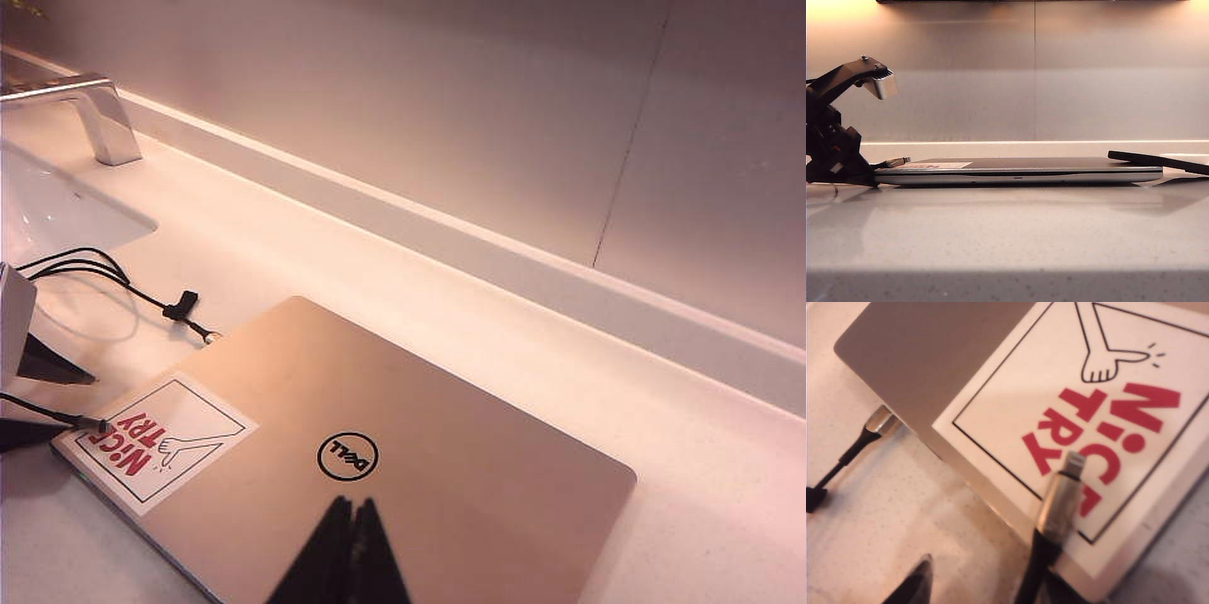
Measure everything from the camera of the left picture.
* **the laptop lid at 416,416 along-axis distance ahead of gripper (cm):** 24.7
